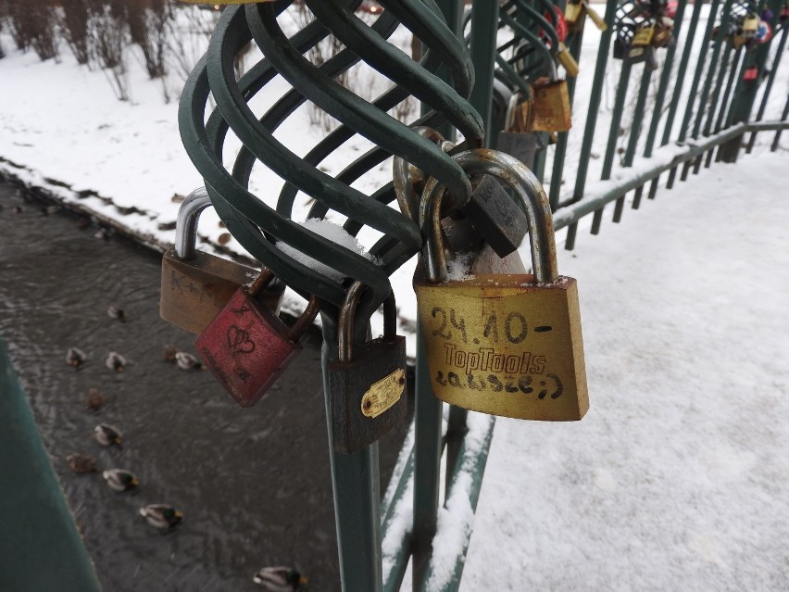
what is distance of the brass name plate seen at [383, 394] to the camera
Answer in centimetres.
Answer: 23.7 centimetres
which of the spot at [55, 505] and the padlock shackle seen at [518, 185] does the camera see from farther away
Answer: The padlock shackle seen at [518, 185]
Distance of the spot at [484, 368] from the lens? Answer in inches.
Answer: 10.1 inches
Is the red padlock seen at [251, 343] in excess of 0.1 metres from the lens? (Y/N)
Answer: Y
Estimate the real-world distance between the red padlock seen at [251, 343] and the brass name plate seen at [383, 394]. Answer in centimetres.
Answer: 5.9 centimetres
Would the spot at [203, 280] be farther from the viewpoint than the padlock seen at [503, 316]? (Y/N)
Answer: Y
